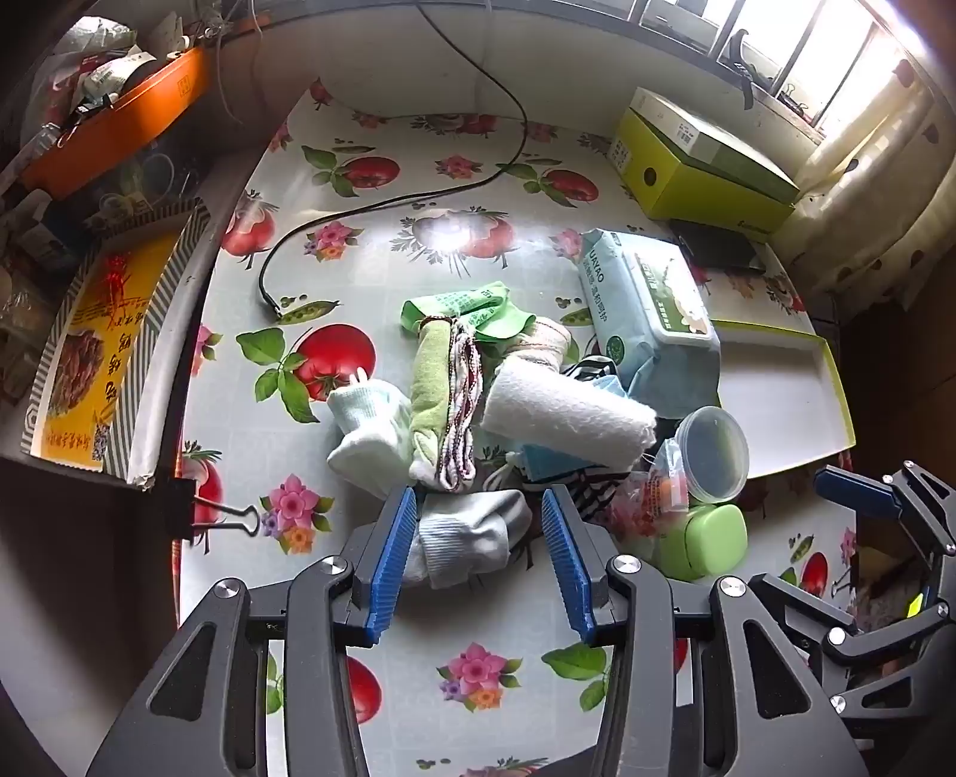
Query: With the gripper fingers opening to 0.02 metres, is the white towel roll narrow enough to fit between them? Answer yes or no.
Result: no
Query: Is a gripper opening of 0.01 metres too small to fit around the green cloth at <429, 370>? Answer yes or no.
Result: yes
